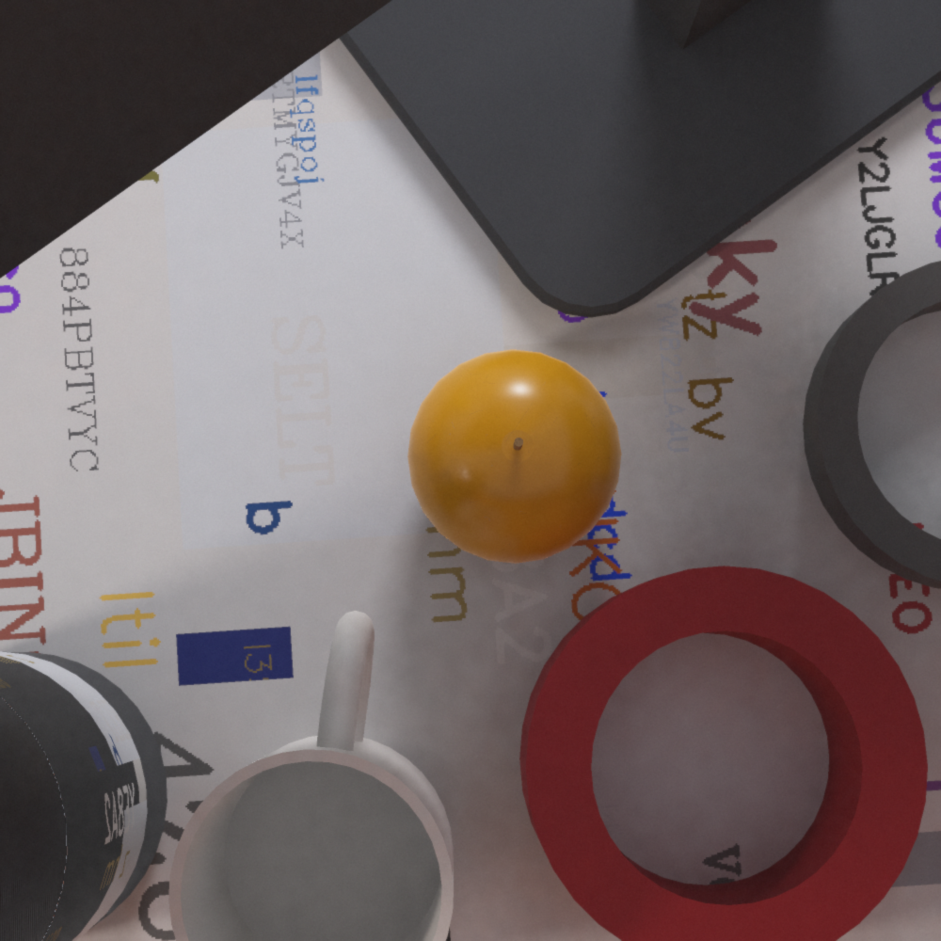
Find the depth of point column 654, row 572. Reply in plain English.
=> The camera is 597 mm from point column 654, row 572.
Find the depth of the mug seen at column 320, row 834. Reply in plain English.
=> The camera is 584 mm from the mug seen at column 320, row 834.
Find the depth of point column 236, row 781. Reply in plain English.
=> The camera is 493 mm from point column 236, row 781.
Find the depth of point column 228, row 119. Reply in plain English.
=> The camera is 609 mm from point column 228, row 119.
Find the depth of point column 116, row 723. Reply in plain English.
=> The camera is 540 mm from point column 116, row 723.
